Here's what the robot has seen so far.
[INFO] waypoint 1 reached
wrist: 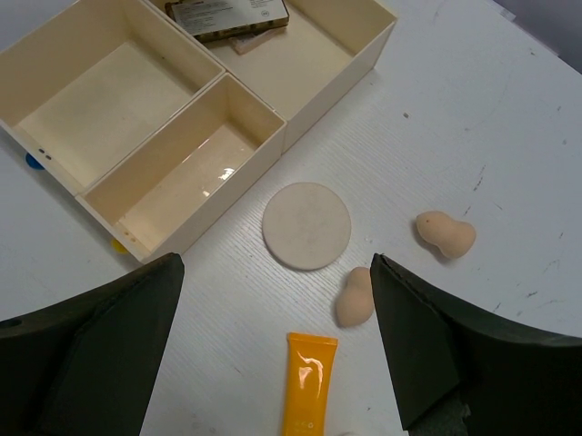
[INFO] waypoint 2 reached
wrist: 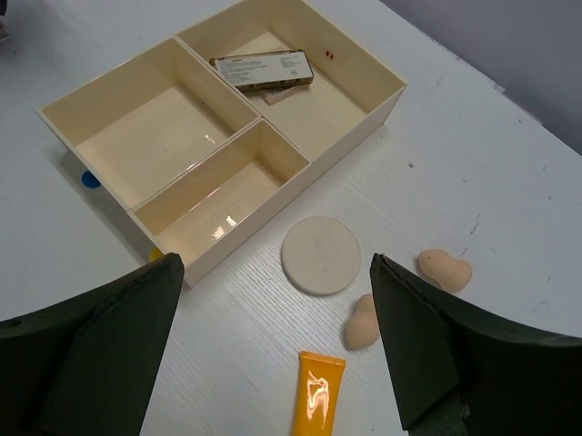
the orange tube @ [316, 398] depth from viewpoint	13.3in.
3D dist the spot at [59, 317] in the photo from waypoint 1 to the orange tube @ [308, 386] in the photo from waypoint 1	10.6in.
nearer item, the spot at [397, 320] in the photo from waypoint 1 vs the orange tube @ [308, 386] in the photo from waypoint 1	The spot at [397, 320] in the photo from waypoint 1.
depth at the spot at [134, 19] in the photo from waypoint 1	14.3in.
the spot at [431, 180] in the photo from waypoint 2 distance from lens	18.2in.
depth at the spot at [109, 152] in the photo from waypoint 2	16.2in.
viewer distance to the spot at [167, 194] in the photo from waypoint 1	14.0in.
